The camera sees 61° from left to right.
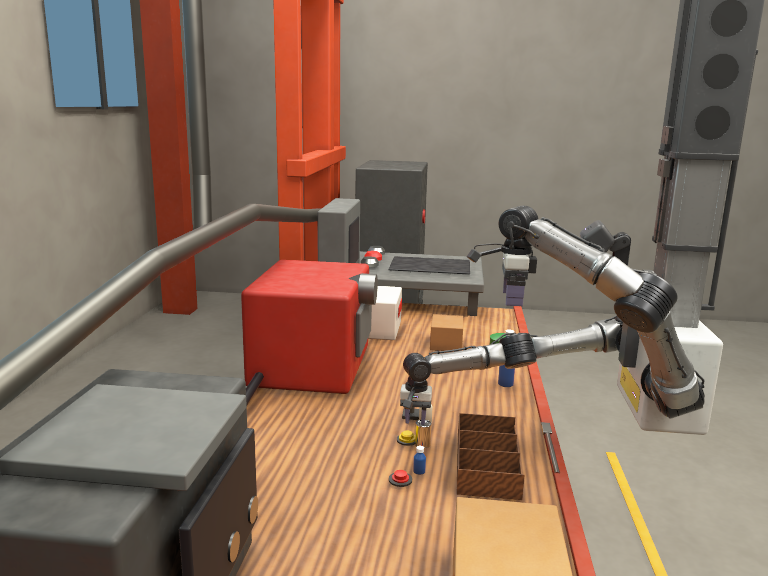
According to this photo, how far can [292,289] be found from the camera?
2364 mm

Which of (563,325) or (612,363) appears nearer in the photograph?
(612,363)

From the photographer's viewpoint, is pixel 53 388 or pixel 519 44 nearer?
pixel 53 388

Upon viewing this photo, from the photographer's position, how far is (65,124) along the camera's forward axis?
14.894ft

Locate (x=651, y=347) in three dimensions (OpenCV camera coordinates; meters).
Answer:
(0.603, 0.134, 1.469)

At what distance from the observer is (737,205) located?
5753mm

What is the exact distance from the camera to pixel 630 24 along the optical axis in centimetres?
546.3

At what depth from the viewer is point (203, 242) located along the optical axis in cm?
186.9

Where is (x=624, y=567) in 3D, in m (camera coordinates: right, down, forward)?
(1.023, 1.189, 2.771)

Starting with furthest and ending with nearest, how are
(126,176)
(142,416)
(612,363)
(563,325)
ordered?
(563,325) > (126,176) > (612,363) > (142,416)

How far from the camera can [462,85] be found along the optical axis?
575.4 cm

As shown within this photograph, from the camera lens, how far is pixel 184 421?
119.8 centimetres

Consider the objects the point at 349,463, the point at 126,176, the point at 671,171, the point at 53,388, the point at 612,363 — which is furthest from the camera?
the point at 126,176

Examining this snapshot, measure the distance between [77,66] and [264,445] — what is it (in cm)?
369.6

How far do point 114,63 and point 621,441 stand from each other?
4.527 m

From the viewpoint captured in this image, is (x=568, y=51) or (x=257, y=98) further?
(x=257, y=98)

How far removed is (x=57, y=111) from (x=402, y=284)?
284.7 cm

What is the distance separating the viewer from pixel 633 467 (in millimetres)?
3540

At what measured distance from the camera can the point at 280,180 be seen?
3805 millimetres

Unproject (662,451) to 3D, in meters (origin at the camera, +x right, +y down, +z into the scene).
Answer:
(1.587, 0.932, 3.712)

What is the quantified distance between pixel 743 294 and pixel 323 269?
190.48 inches

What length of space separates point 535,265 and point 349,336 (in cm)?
98.6

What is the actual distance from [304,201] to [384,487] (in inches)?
121.29
